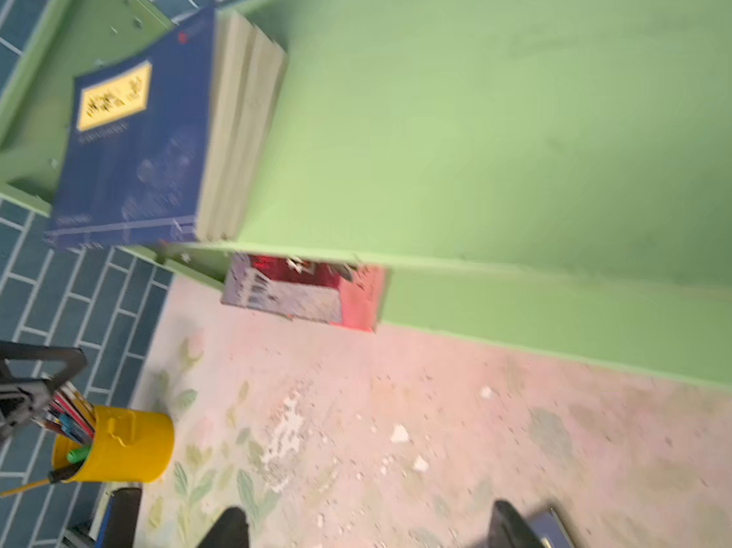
Q1. From the wrist camera, does the dark blue book at [135, 161] show up left or right of the gripper?
A1. left

Q2. how far up or down should you move the gripper, in its own frame, to line up on the dark blue book at [135, 161]?
A2. 0.8 inches up

Q3. Forward gap along the tool axis between gripper tips and the dark blue book at [135, 161]?
A3. 8.8 inches

